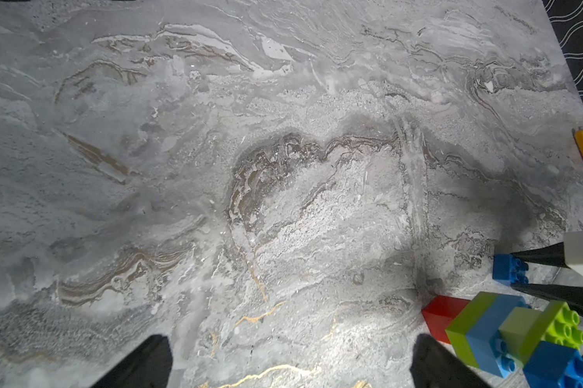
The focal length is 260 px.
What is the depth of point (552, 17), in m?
0.586
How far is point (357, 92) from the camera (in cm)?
30.4
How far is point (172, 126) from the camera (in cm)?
21.8
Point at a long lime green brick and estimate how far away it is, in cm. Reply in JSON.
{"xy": [530, 326], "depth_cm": 20.3}
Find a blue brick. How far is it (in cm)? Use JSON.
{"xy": [559, 374], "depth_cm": 16.5}
